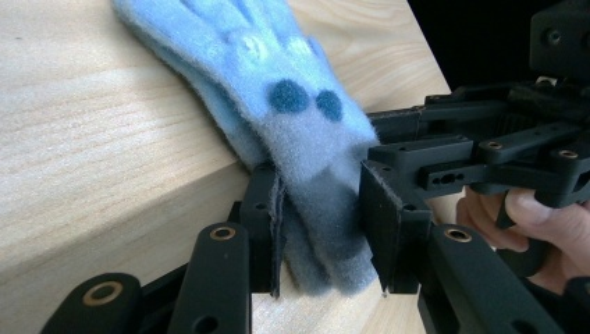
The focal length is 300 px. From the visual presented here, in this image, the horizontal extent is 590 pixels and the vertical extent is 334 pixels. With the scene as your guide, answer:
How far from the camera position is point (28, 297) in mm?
60

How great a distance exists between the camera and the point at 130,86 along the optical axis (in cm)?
8.8

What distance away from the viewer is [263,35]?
0.101 meters

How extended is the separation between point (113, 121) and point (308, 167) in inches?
2.19

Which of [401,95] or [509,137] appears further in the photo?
[401,95]

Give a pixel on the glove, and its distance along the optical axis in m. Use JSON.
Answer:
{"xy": [278, 89], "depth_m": 0.096}

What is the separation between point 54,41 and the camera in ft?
0.256

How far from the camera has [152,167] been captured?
0.085 metres

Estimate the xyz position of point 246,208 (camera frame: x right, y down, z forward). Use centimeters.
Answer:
(-1.1, 1.0, 7.1)

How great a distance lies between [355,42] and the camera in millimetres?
214

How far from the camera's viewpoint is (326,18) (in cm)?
19.2

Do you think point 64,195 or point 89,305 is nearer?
point 89,305

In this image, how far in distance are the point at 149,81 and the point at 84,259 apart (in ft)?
0.176

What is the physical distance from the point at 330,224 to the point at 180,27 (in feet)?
0.252

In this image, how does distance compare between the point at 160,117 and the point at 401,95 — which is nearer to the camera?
the point at 160,117

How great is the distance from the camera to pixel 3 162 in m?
0.064

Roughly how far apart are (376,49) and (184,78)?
179 millimetres

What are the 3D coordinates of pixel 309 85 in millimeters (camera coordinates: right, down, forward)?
(5, -28, 103)
